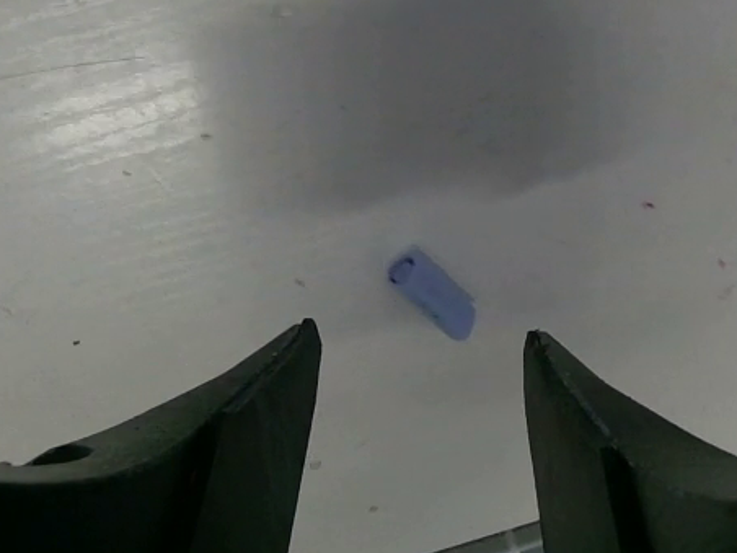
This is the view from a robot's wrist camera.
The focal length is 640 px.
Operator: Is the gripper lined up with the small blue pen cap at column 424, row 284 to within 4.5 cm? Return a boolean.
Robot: true
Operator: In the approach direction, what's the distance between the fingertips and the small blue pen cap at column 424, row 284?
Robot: Around 4 cm to go.
